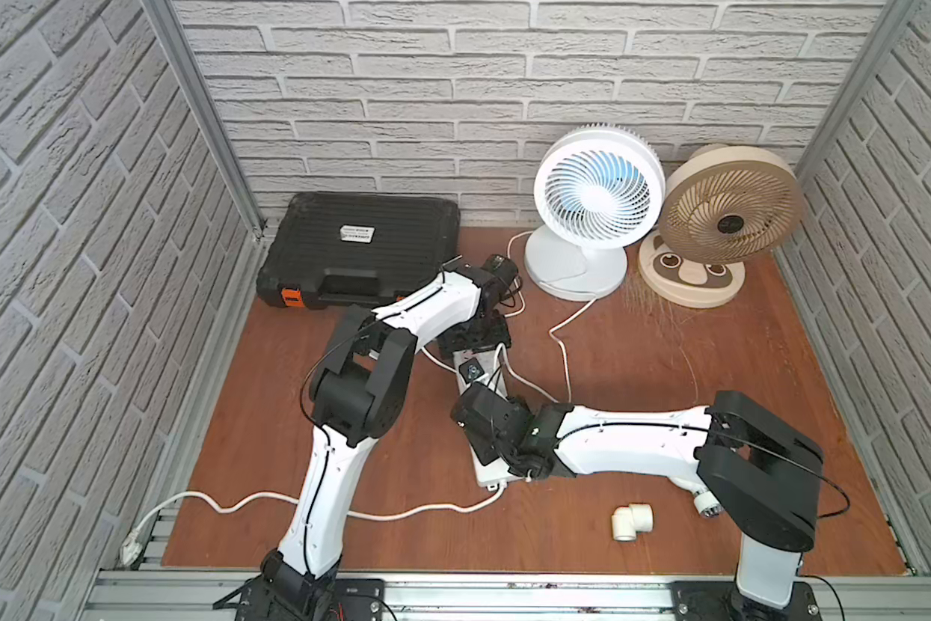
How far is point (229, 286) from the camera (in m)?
1.16
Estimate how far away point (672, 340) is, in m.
1.04
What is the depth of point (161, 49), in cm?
90.9
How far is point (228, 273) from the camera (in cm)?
116.2
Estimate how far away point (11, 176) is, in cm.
61.4
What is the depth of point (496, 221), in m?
1.26
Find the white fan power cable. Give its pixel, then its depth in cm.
(561, 322), 105.2 cm
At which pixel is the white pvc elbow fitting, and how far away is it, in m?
(627, 521), 0.809 m
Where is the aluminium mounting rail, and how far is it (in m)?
(469, 613), 0.777 m
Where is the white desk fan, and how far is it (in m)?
(598, 191), 0.905 m
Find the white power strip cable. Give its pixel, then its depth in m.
(129, 550), 0.826 m
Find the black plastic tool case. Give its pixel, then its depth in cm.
(330, 251), 108.8 cm
